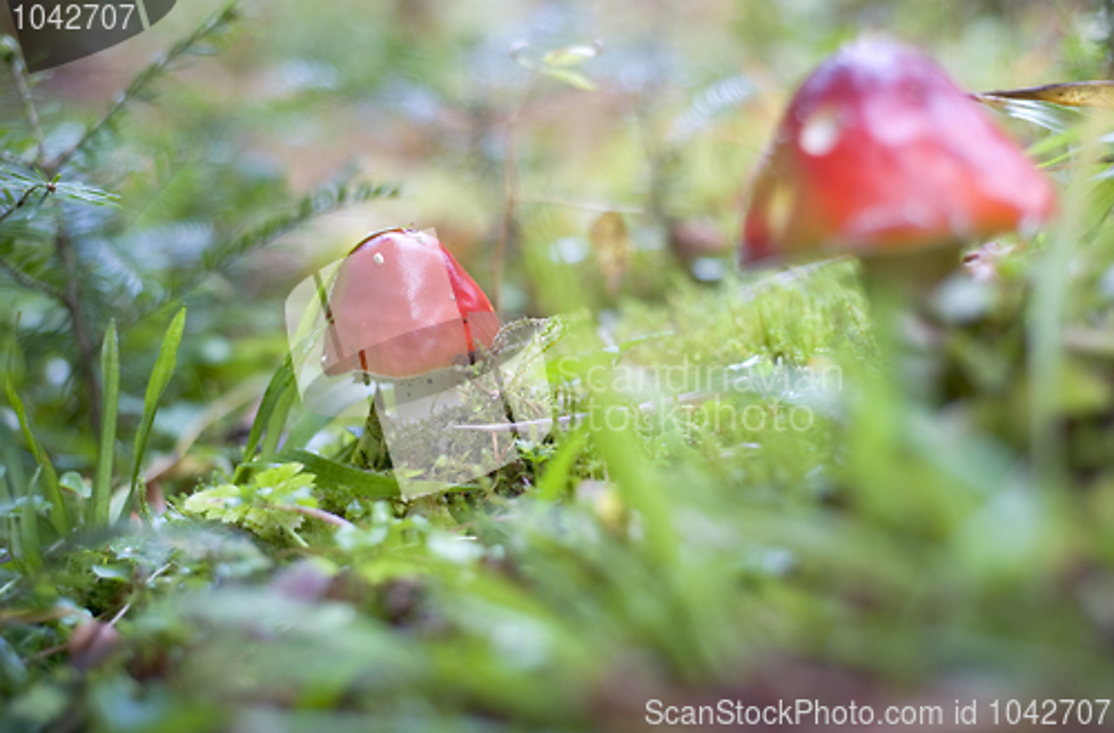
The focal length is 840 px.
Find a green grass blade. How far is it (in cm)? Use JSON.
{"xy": [154, 397], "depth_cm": 21.8}
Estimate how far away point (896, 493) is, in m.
0.125
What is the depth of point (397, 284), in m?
0.216
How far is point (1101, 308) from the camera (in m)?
0.141
